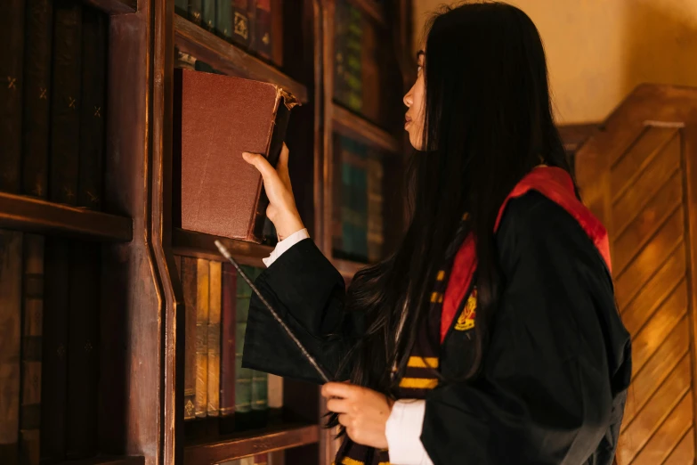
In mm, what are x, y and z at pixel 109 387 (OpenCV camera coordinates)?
(-355, 230, 1182)

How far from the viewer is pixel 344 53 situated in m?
2.07

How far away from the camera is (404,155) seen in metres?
2.38

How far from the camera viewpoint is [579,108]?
7.84 feet

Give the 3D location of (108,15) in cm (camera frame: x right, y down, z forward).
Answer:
(-37, -33, 122)

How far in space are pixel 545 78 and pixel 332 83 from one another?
2.74ft

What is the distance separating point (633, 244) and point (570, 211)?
1.24m

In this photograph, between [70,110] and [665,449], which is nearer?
[70,110]

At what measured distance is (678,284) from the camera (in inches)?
81.0

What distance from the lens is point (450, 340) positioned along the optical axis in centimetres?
101

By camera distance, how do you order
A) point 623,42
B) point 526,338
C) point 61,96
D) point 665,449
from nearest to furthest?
point 526,338 < point 61,96 < point 665,449 < point 623,42

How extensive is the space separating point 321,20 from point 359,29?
393mm

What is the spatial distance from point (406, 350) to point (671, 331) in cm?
126

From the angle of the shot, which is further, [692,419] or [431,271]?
[692,419]

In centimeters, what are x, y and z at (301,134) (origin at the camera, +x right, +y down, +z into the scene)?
(-11, -22, 179)

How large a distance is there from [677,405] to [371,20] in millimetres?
1341

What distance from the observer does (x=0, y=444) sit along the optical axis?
3.27 feet

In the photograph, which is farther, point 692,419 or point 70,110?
point 692,419

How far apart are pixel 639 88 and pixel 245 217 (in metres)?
1.33

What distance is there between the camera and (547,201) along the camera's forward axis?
3.16 feet

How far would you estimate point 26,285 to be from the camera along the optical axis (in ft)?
3.45

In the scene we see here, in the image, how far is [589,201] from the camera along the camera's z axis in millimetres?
2133

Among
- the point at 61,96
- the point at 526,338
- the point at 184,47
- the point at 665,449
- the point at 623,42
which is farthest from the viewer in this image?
the point at 623,42
